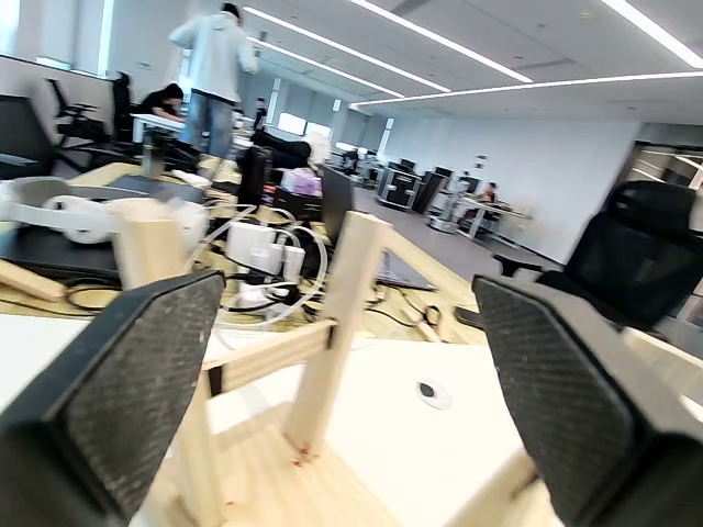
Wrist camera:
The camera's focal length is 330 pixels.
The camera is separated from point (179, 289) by 0.075 meters.
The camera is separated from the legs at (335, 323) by 0.274 meters.
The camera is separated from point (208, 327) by 0.088 meters.
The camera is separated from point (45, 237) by 0.529 meters.
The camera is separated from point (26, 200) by 0.506 meters.
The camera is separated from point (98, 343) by 0.056 meters.
